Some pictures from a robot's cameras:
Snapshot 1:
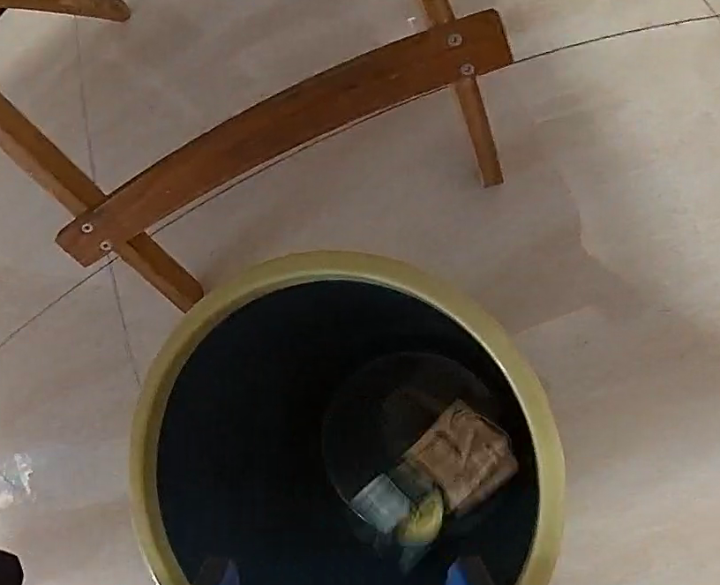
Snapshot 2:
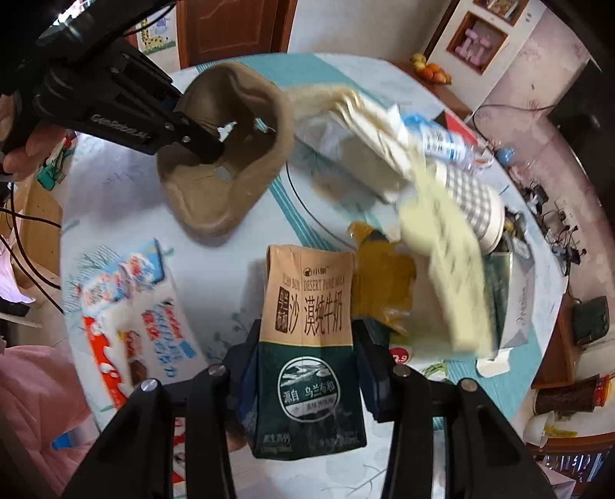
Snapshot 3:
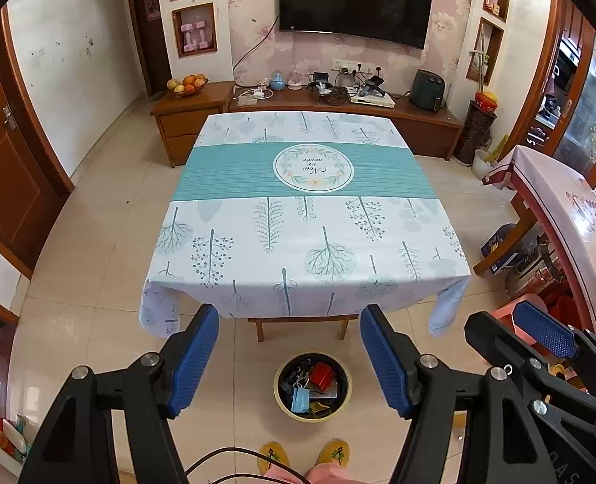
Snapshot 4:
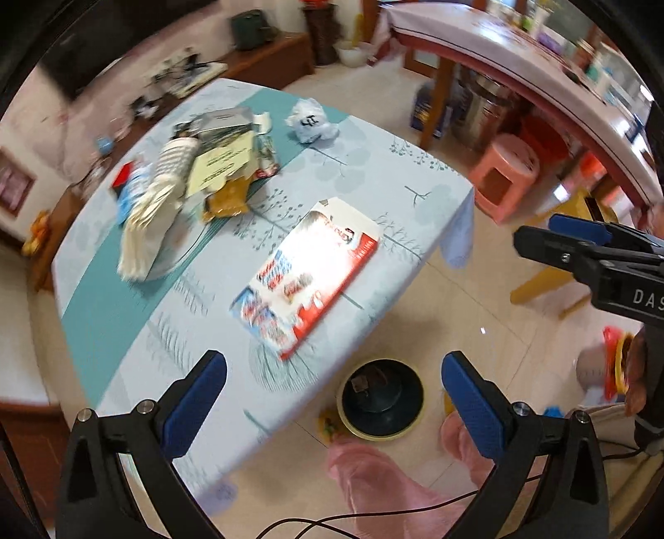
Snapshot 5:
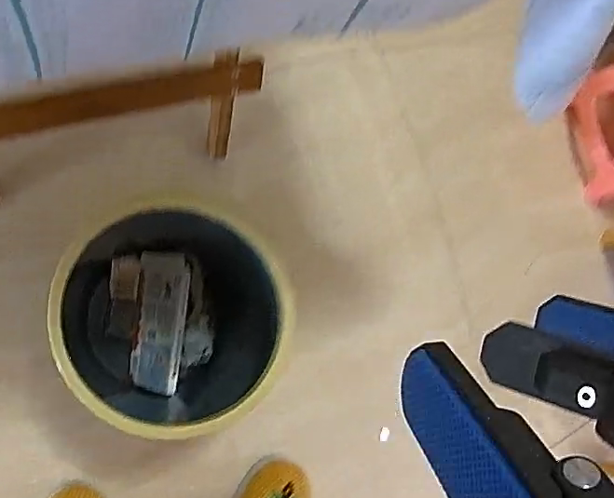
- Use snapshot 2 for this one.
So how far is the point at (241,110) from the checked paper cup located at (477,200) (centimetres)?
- 21.4 cm
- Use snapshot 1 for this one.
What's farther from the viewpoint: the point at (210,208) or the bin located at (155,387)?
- the point at (210,208)
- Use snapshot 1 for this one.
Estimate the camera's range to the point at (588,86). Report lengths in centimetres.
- 49.2 cm
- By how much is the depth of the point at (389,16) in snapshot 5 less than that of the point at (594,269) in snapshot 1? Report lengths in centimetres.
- 12.3 cm
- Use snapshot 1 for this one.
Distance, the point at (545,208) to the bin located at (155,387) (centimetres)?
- 37.4 cm
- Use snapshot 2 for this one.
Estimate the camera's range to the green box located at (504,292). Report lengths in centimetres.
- 16.8 cm
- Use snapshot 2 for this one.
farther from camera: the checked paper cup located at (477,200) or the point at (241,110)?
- the checked paper cup located at (477,200)
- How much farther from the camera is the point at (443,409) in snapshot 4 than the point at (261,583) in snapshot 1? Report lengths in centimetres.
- 47.1 cm
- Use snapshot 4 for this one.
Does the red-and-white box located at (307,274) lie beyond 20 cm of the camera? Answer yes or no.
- yes
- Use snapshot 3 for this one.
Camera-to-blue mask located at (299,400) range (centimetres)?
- 71.8 cm
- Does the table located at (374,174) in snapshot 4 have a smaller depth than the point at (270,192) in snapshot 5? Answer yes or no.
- yes
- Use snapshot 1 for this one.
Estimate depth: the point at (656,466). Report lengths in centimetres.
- 41.4 cm
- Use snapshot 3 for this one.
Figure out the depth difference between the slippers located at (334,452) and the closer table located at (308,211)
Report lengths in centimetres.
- 15.7 cm
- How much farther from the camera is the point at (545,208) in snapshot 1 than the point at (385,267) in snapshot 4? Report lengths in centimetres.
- 20.9 cm
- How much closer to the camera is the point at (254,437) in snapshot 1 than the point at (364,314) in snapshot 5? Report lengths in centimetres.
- 49.8 cm
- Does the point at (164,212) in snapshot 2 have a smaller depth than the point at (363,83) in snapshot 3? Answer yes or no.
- yes
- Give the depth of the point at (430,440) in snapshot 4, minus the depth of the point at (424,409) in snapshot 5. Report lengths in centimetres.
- 64.4 cm
